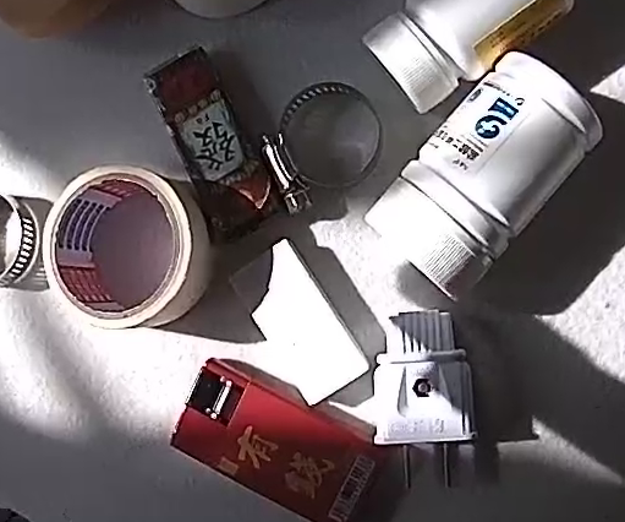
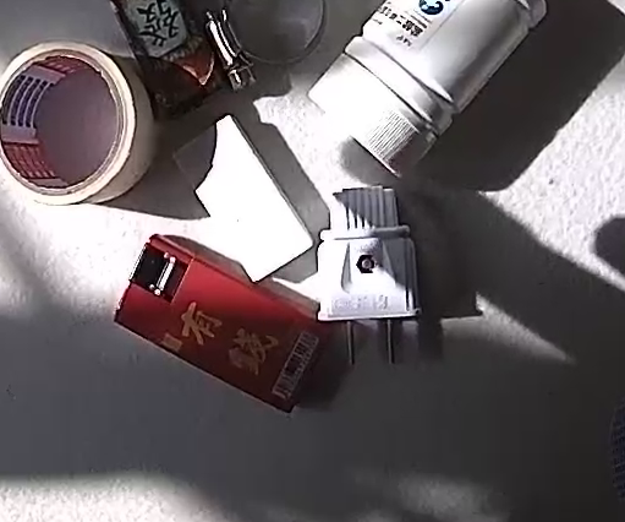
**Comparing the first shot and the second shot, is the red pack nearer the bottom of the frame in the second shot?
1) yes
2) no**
2)

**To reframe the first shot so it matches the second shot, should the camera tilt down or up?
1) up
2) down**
2)

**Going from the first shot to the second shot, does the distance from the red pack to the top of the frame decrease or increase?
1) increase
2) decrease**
2)

